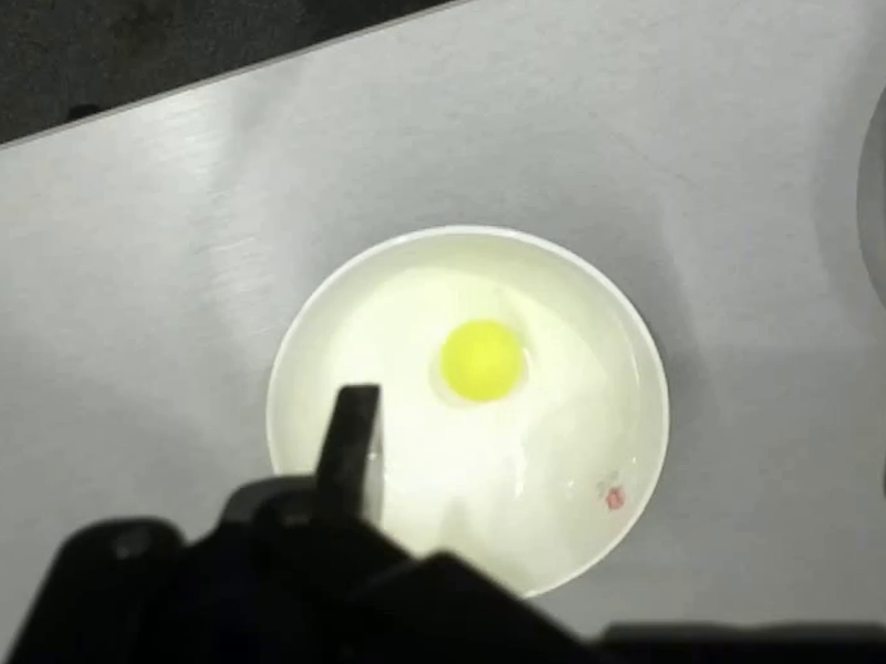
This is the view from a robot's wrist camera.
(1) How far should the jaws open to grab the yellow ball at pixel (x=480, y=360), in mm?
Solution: 41 millimetres
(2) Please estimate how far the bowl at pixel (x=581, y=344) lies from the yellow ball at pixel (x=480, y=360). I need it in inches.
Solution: 2.0 inches
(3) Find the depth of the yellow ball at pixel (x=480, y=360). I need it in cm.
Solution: 44.5 centimetres
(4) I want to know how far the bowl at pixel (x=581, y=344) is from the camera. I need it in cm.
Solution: 45.8 centimetres
